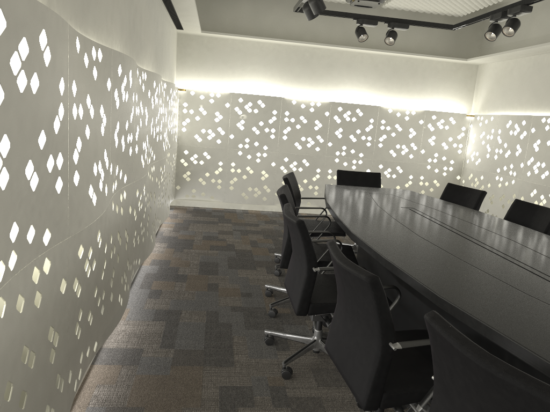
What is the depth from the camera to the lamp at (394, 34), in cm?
414.6
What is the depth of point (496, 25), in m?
3.472
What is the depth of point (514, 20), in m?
3.255
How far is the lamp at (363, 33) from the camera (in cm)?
409.9
